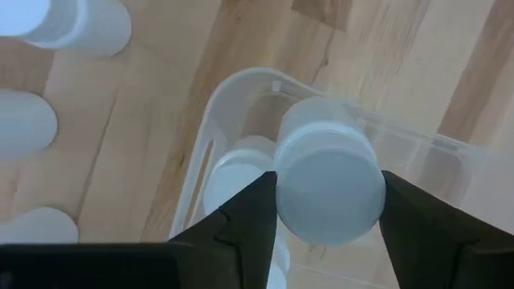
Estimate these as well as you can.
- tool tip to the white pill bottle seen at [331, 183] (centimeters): 1.4
